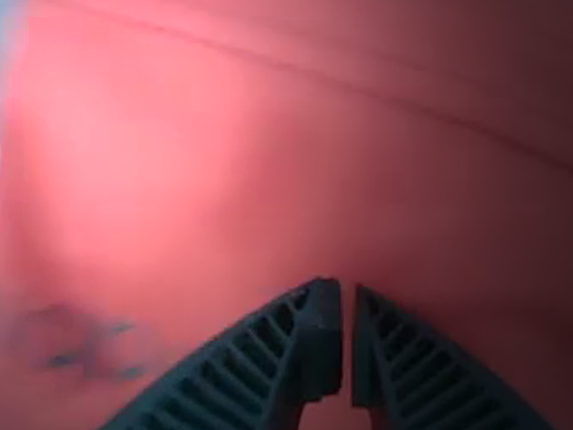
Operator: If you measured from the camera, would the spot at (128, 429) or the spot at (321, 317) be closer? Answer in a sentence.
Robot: The spot at (128, 429) is nearer the lens.
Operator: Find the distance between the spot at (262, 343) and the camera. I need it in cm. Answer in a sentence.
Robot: The camera is 11.9 centimeters from the spot at (262, 343).
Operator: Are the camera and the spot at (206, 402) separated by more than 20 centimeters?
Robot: No.
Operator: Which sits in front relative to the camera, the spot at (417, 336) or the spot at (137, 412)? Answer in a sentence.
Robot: The spot at (137, 412) is closest.
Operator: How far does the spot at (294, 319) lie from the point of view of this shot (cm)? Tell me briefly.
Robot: Roughly 12.7 centimeters from the viewpoint.
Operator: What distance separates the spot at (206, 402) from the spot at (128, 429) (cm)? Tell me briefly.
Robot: About 1.3 centimeters, straight-line.
